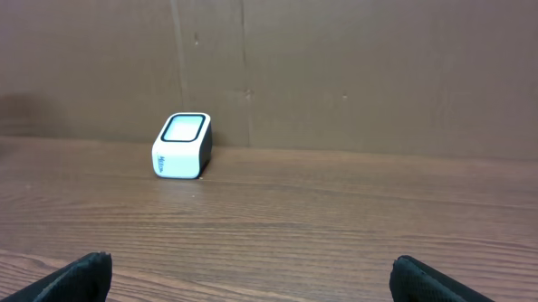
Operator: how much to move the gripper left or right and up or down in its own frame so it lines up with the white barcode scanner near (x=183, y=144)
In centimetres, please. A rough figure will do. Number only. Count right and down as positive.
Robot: [-12, 11]
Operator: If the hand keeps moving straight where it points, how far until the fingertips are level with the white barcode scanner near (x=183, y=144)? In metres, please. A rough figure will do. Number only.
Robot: 0.41
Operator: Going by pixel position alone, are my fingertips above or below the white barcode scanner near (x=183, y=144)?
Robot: below
